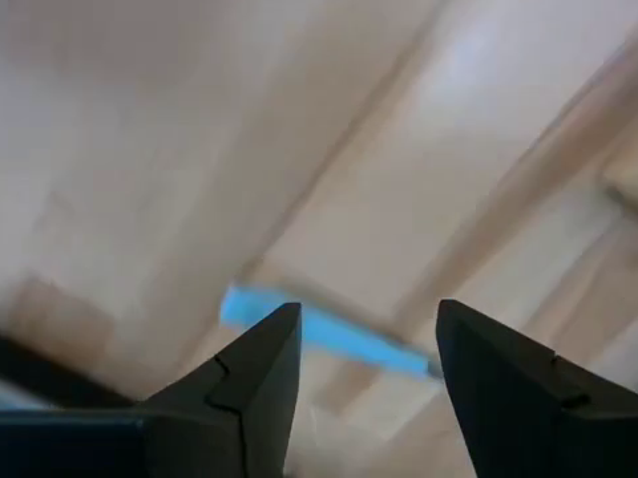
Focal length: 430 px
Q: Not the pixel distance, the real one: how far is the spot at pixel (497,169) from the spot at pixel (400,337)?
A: It comes to 79mm.
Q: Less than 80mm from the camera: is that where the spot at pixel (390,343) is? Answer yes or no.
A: No.
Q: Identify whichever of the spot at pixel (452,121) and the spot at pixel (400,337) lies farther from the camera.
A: The more distant is the spot at pixel (400,337).
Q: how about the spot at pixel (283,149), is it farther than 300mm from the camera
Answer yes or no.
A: No.
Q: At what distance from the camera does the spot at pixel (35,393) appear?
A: Around 172mm.
